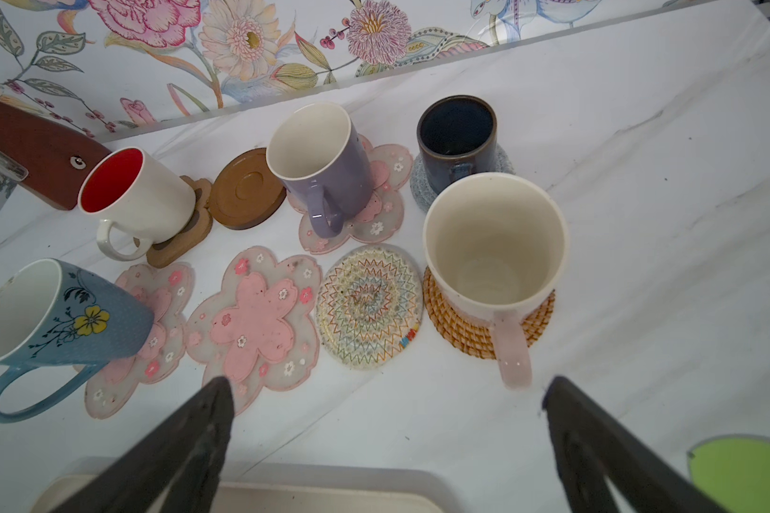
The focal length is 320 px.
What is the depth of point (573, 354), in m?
0.24
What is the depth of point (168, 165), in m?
0.48
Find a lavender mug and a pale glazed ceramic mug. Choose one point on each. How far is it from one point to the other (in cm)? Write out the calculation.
Lavender mug: pixel (342, 185), depth ≈ 29.2 cm
Pale glazed ceramic mug: pixel (134, 192), depth ≈ 33.7 cm
Gap in the image plane ≈ 22.7 cm
Depth gap = 33.7 - 29.2 = 4.5 cm
Total distance = sqrt(gap in the image plane^2 + depth gap^2) = sqrt(22.7^2 + 4.5^2) = 23.1 cm
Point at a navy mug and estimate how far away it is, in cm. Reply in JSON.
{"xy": [58, 317], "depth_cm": 26.0}
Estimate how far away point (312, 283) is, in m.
0.32
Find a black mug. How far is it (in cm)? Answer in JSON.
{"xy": [459, 126], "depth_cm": 28.7}
